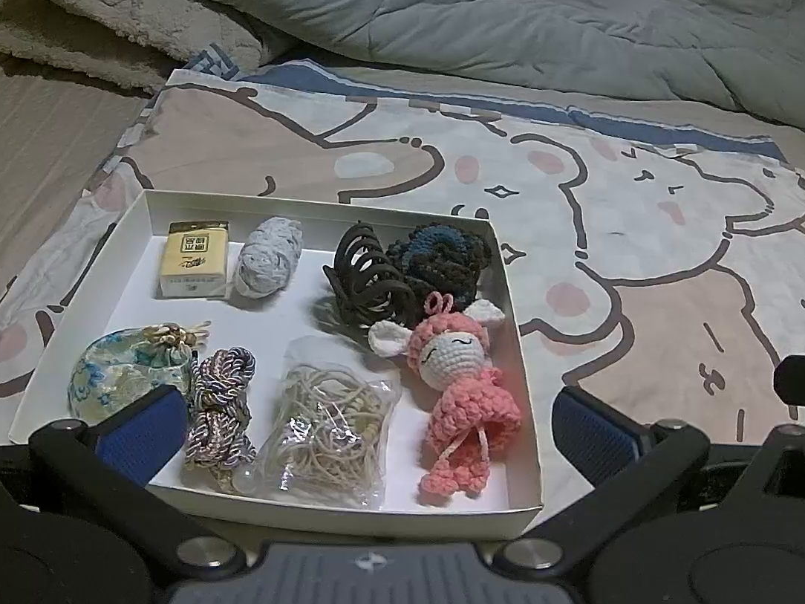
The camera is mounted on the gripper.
In this picture, how far from the camera is the dark scrunchie at pixel column 445, row 255? Answer in centimetres. -> 43.2 centimetres
Compare the folded fleece blanket at pixel column 104, row 24 with the white shallow box at pixel column 126, row 232: which one is closer to the camera? -> the white shallow box
will need to grip the grey yarn ball at pixel column 269, row 256, how wide is it
Answer in centimetres. -> 4.7 centimetres
How long is it, the grey yarn ball at pixel column 269, row 256? Answer in centimetres. -> 7.2 centimetres
How far is it from the dark scrunchie at pixel column 445, row 255 over to the yellow pack at pixel column 194, row 258? Answer in centimetres. -> 20.1 centimetres
Compute the norm of the vector from the grey yarn ball at pixel column 269, row 256 to the pink crochet doll at pixel column 460, row 388. Answer in centimetres. -> 18.0 centimetres
